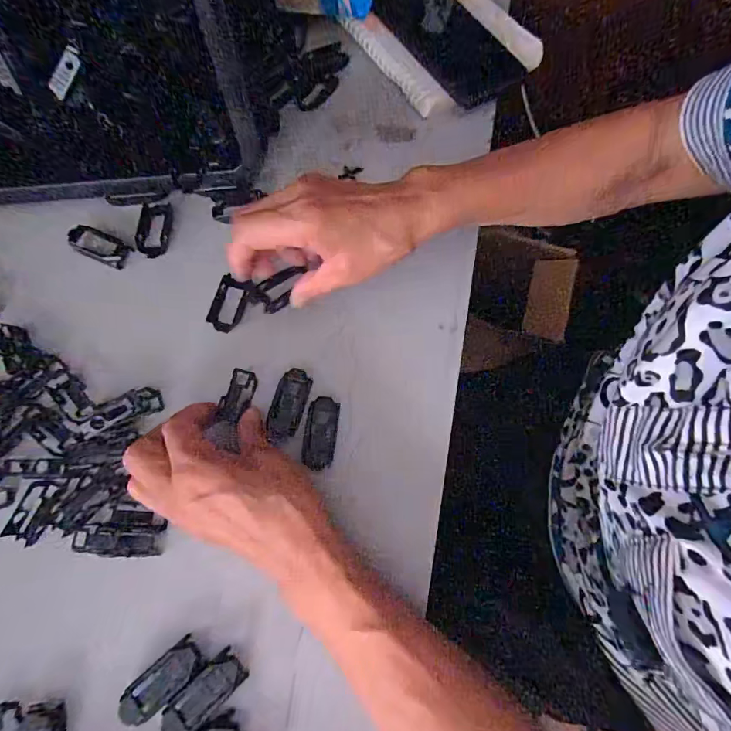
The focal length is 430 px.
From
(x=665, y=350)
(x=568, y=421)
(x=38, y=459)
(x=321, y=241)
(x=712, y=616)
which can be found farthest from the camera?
(x=568, y=421)

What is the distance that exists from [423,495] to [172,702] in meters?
0.19

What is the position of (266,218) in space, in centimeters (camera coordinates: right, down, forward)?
(-5.8, -8.6, 25.2)

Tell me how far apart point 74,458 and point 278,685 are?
0.20 metres

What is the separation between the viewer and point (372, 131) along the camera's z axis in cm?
40.1

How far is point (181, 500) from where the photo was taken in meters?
0.23

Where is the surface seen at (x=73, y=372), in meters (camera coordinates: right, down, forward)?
(-0.218, 0.005, 0.321)

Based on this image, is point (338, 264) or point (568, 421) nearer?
point (338, 264)

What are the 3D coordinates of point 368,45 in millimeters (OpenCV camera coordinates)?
(3, -316, 426)

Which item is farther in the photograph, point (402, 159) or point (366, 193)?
point (402, 159)

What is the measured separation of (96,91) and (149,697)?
0.43 meters

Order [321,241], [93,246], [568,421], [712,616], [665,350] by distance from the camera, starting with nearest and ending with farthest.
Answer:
[712,616] → [665,350] → [321,241] → [93,246] → [568,421]

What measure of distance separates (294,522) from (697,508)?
196 mm

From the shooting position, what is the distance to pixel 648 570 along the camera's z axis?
204 mm

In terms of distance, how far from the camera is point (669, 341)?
218 millimetres

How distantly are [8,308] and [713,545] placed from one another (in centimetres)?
45.7

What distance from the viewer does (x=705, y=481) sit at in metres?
0.20

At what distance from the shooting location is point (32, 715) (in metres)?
0.25

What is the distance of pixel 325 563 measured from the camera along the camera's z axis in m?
0.23

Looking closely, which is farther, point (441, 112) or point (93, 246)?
point (441, 112)

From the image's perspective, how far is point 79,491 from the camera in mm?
291

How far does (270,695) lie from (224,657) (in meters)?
0.04

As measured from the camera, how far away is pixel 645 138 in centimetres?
28.9
